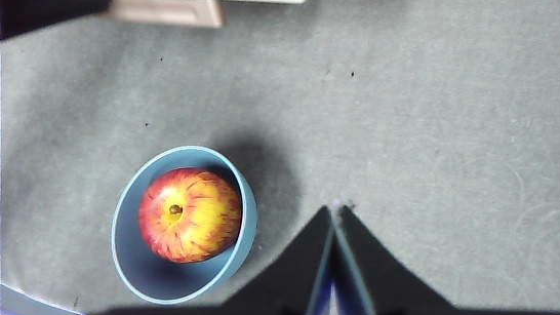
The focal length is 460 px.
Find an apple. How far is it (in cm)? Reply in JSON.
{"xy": [190, 210], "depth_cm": 35.1}
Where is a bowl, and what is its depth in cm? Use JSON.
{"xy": [160, 280], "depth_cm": 37.1}
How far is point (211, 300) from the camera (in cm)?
39.3
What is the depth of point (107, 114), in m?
0.50
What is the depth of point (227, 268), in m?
0.33
